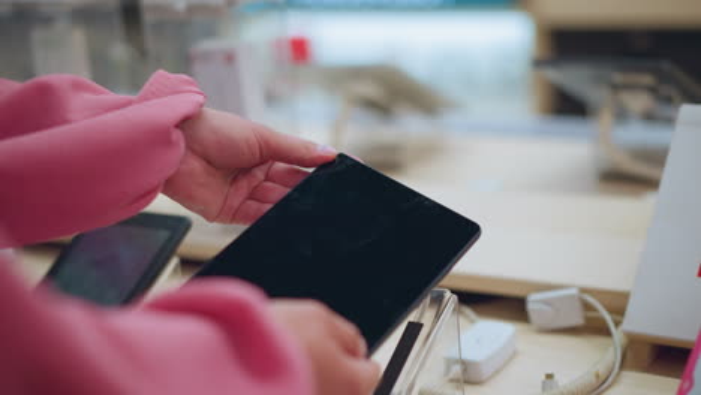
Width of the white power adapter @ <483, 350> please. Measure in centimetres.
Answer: Around 4.5 centimeters across.
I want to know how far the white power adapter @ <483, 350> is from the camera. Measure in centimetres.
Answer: It's 109.2 centimeters away.
